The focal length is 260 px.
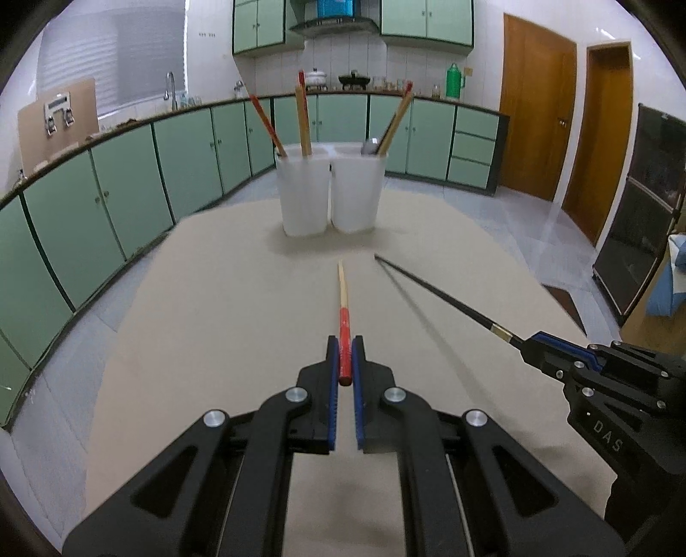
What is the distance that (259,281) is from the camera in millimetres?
301

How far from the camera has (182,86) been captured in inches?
57.56

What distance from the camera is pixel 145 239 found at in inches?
48.10

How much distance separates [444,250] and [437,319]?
0.142 meters

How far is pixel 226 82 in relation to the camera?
6.282ft

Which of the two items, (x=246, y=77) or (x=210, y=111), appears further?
(x=246, y=77)

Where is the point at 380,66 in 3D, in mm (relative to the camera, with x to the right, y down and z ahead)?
(353, -2140, 1963)

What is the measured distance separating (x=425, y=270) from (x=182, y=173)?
5.487ft

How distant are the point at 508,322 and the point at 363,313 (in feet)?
0.543

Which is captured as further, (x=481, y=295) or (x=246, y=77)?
(x=246, y=77)

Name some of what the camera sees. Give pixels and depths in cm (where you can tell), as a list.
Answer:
- red-and-wood chopstick (343, 300)
- beige table (214, 321): 25.0 cm

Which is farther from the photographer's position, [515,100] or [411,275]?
[515,100]

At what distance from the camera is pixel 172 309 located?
26.1 centimetres

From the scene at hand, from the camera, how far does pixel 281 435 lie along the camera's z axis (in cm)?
6.2

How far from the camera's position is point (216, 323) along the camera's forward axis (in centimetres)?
24.9

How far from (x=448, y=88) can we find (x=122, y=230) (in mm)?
2503

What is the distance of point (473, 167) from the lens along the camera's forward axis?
191.3cm

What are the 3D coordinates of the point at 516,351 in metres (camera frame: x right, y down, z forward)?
(0.175, 0.072, 0.222)
